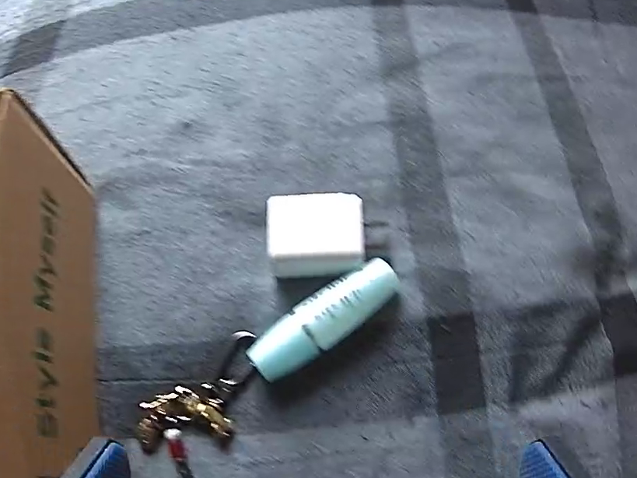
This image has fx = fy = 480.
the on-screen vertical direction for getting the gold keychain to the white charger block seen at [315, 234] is up
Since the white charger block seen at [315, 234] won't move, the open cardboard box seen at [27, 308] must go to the right in the image to meet it.
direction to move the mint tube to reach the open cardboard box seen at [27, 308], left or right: left
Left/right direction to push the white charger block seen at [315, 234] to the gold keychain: left.
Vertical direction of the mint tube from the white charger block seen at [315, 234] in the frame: down
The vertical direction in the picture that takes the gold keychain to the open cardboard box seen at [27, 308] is up.
